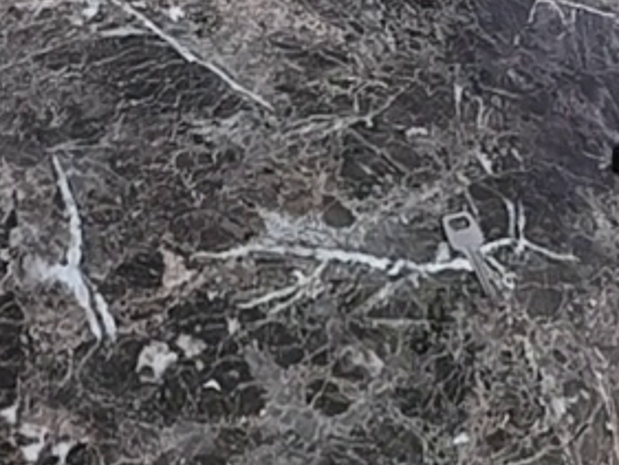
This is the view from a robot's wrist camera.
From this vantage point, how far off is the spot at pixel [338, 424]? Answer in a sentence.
The picture puts the spot at pixel [338, 424] at a depth of 28.5 cm.
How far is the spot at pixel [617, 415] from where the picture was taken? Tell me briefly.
The depth of the spot at pixel [617, 415] is 37.2 cm.
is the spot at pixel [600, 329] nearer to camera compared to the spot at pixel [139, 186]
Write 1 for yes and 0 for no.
0
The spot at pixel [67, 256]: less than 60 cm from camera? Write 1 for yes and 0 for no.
1
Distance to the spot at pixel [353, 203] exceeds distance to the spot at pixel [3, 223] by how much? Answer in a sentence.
Compared with the spot at pixel [3, 223], the spot at pixel [353, 203] is farther from the lens by 8.9 cm.
